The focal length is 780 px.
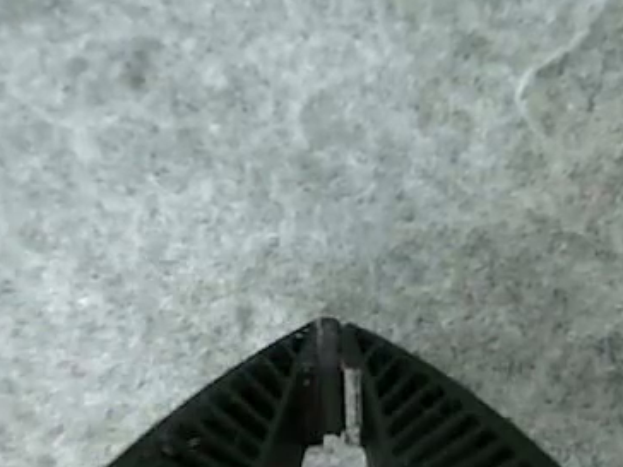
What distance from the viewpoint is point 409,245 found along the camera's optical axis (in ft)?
0.395

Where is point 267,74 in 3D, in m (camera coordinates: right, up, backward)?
(-0.006, 0.023, -0.113)

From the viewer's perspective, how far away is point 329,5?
0.363 feet

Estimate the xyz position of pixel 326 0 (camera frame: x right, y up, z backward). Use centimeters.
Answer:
(0.2, 3.3, -11.1)

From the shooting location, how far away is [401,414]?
0.103 metres

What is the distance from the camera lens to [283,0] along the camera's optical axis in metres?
0.111

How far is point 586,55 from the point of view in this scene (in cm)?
11.2

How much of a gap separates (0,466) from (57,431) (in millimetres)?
11

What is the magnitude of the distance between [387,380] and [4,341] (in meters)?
0.060

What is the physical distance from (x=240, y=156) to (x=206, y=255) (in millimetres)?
16

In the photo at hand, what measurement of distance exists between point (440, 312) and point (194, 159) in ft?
0.148

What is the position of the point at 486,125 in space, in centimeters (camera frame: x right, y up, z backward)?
(2.6, 1.6, -11.5)

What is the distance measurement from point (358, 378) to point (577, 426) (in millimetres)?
42

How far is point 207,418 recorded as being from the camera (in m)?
0.104

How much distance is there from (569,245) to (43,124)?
0.266 feet

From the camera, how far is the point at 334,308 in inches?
4.86

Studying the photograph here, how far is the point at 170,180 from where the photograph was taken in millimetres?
118

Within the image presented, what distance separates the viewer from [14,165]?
118 mm
